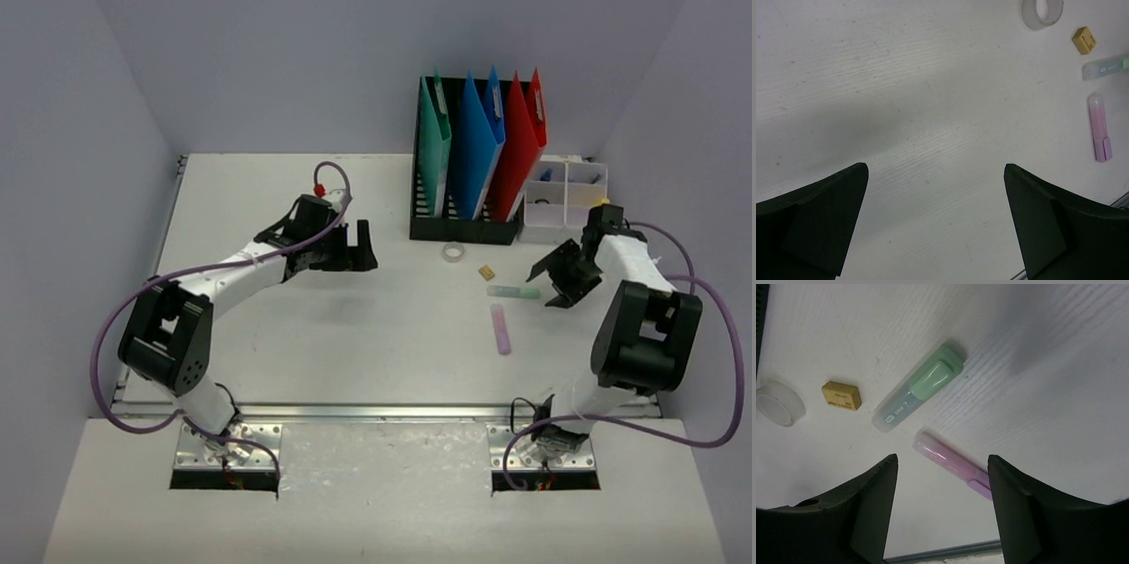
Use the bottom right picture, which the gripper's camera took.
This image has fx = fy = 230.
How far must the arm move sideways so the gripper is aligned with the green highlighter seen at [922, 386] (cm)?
Around 1.5 centimetres left.

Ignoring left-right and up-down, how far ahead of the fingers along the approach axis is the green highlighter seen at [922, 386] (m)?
The green highlighter seen at [922, 386] is 0.056 metres ahead.

